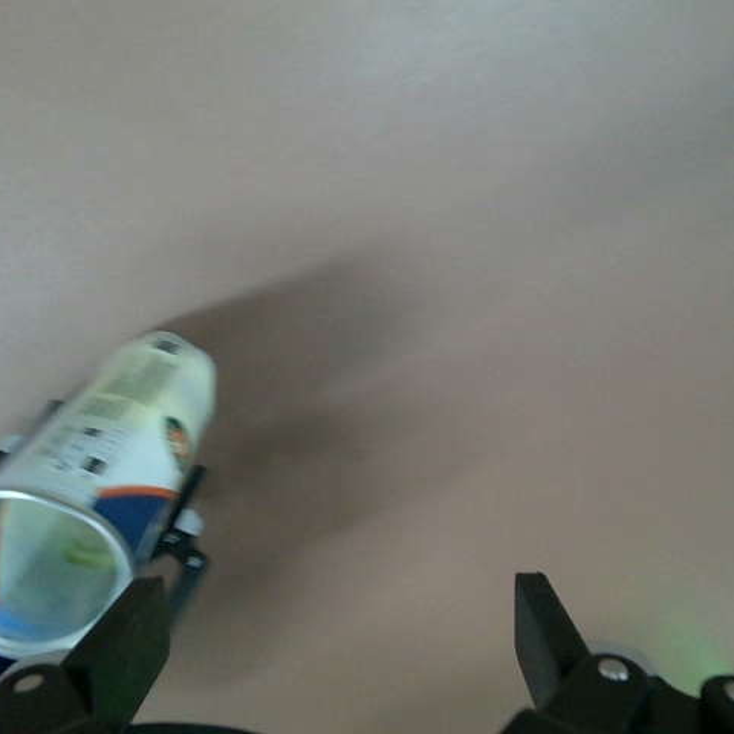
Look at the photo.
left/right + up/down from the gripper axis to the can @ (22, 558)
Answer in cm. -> 14.3 centimetres left, 3.2 centimetres down.
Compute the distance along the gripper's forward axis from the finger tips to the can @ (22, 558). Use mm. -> 87 millimetres.
